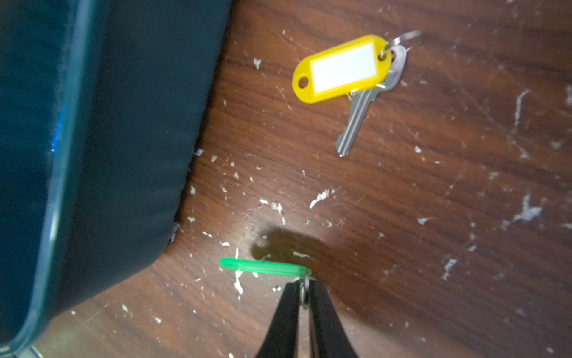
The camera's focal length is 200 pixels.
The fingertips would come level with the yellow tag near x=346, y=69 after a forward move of 2 inches.
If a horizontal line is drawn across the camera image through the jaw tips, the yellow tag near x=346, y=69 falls above it.
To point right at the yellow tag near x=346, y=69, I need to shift 1 inch to the right and 4 inches up.
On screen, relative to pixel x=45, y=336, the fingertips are higher.
